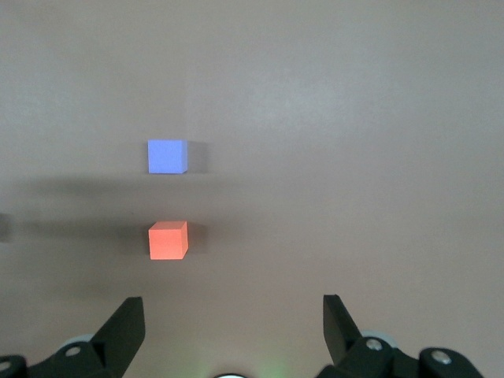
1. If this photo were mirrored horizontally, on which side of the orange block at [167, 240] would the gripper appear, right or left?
Left
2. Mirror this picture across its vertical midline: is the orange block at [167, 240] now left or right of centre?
Right
